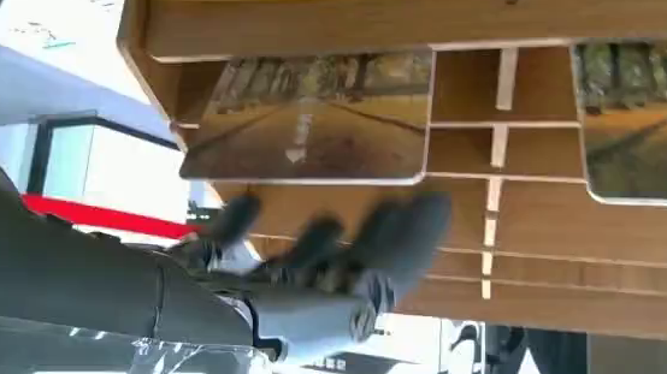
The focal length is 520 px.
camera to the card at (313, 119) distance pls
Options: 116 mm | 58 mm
116 mm
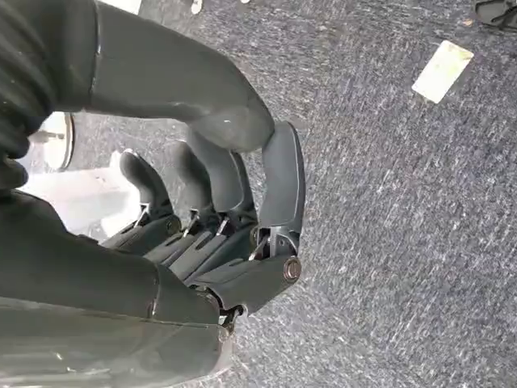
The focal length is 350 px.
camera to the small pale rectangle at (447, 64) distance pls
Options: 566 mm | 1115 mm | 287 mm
566 mm
